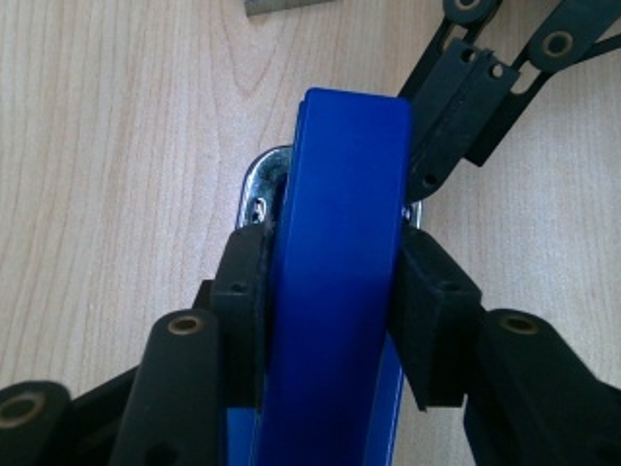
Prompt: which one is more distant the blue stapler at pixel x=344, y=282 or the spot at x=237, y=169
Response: spot at x=237, y=169

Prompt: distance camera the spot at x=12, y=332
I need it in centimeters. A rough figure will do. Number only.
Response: 13

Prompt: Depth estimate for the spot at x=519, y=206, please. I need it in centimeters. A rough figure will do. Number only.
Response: 14

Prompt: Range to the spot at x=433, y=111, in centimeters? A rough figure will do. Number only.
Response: 10

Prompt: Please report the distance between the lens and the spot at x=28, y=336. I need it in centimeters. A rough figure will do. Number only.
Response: 13

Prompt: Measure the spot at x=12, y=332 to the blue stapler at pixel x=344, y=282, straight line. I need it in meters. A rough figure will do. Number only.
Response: 0.12

